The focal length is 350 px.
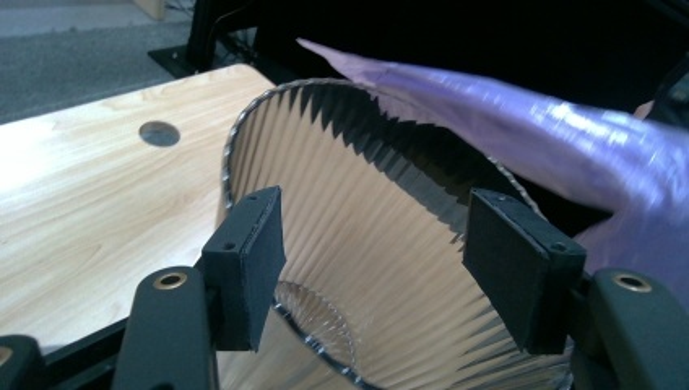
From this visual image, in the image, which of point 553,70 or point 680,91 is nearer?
point 680,91

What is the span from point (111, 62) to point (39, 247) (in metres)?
1.443

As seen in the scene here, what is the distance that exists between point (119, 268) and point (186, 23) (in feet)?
6.301

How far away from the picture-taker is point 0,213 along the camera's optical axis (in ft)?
1.079

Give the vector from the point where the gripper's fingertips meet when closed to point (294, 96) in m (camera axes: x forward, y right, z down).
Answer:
(0.101, -0.040, -0.067)

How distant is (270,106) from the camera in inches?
7.85

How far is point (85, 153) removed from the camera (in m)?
0.405

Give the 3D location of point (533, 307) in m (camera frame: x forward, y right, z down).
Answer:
(0.073, 0.040, 0.024)

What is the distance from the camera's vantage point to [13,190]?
347mm

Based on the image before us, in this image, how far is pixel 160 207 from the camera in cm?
40.2

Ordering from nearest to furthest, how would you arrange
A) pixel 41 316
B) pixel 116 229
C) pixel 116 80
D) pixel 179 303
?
pixel 179 303 < pixel 41 316 < pixel 116 229 < pixel 116 80

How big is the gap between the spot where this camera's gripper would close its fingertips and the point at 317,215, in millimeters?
168

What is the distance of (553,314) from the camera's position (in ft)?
0.241

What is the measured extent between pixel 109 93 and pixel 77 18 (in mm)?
513

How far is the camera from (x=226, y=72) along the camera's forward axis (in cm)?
61.7

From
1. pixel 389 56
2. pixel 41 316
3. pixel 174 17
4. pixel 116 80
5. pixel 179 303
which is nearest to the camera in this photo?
pixel 179 303

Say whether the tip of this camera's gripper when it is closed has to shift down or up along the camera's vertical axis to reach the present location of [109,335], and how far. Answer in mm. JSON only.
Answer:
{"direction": "down", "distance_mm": 18}

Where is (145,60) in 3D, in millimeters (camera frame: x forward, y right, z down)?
(1539, -874, -591)

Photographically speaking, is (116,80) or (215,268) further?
(116,80)

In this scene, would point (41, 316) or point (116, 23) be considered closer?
point (41, 316)

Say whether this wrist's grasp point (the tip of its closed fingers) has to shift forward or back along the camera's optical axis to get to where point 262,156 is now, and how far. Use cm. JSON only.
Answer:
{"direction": "forward", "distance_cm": 10.0}

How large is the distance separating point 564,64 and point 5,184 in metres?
1.165

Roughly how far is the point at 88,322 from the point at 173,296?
0.319 m

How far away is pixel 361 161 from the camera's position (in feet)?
0.869

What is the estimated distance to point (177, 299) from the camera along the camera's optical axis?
0.063 m

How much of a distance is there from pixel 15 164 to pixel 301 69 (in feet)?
4.098

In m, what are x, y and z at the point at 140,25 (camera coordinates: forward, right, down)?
(1.689, -0.984, -0.822)
